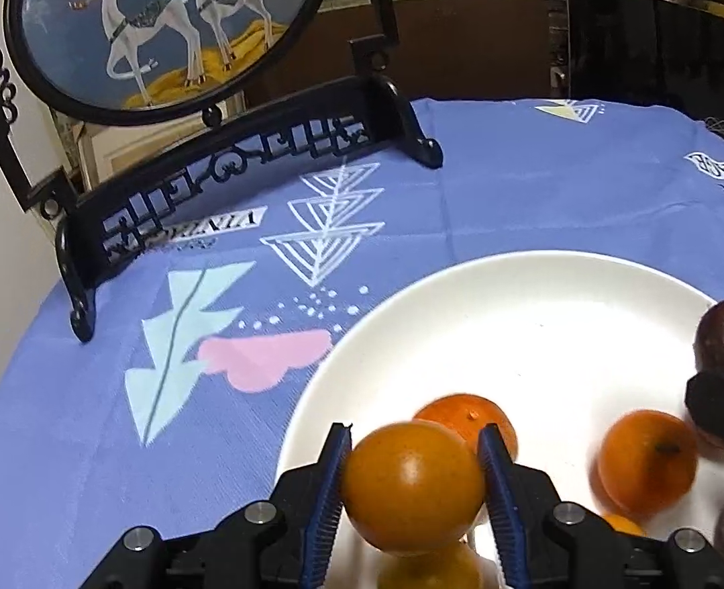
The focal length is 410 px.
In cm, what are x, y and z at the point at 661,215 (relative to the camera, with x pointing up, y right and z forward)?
(7.4, 24.6, 27.5)

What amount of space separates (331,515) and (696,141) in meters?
0.566

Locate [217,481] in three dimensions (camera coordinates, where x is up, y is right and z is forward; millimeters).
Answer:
(-95, -79, 192)

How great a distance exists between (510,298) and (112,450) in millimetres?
264

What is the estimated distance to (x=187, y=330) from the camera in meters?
0.282

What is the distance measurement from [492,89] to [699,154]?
29.94 inches

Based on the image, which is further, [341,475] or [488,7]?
[488,7]

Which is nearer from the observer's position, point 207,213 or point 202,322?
point 202,322

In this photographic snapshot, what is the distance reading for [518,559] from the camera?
6.2 cm

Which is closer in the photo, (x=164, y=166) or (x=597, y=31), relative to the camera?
(x=164, y=166)

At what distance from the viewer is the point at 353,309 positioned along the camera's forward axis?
0.264 meters

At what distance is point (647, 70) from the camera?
1638 millimetres

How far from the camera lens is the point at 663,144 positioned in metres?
0.365

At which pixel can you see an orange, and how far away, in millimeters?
(411, 485), 85 millimeters

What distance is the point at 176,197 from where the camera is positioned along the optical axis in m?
0.373

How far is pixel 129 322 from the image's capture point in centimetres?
31.0

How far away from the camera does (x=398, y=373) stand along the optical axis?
201mm

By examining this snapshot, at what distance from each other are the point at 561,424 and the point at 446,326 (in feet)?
0.257
